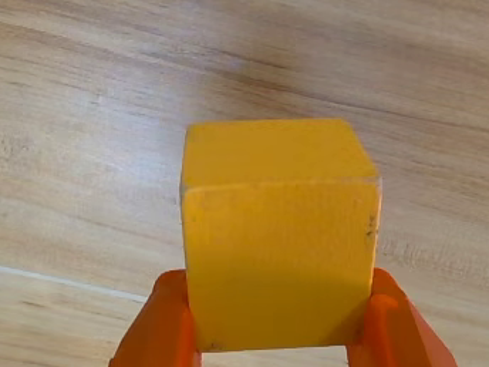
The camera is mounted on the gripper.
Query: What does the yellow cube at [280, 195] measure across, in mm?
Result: 40 millimeters
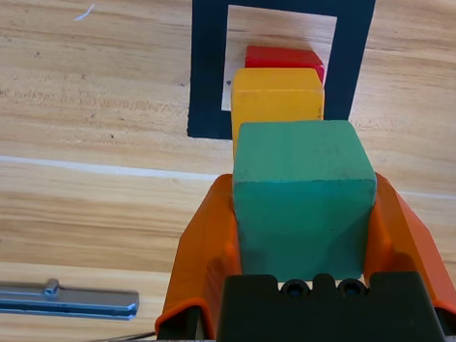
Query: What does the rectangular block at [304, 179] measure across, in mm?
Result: 41 millimeters
